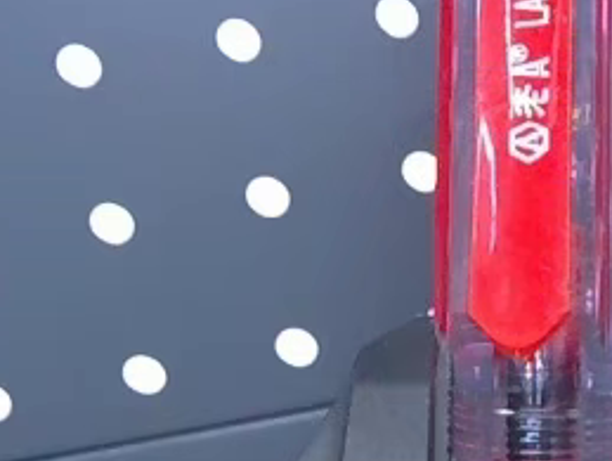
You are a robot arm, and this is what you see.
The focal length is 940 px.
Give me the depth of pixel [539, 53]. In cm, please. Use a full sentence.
Measured from the camera, pixel [539, 53] is 9.1 cm away.
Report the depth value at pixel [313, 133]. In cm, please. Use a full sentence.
The distance between the lens and pixel [313, 133] is 14.8 cm.
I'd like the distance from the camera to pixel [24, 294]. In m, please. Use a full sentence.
Pixel [24, 294] is at a depth of 0.153 m.
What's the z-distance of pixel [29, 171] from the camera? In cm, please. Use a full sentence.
The estimated depth of pixel [29, 171] from the camera is 15.2 cm.
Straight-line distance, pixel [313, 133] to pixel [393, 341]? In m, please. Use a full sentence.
The distance of pixel [313, 133] from pixel [393, 341] is about 0.064 m.
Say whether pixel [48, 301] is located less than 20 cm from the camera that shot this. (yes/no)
yes
